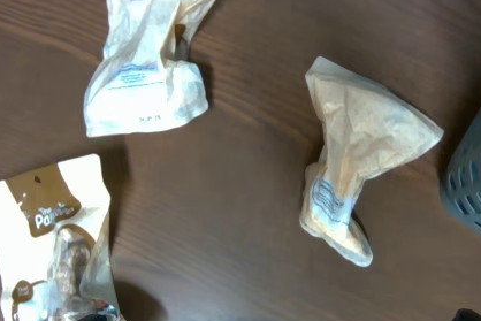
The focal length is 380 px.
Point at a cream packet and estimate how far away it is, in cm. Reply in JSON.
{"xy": [144, 96], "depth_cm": 36.3}
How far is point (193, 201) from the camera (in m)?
0.398
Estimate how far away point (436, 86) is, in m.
0.418
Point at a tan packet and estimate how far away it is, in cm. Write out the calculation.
Position in the image: (42, 209)
Edge pixels: (3, 290), (108, 263)
Apparent size = √((108 - 3)² + (290 - 263)²) = 108 px
True size ≈ 11.1 cm
Distance = focal length · true size / apparent size = 380 · 11.1 / 108 = 39.1 cm
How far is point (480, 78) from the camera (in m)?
0.420
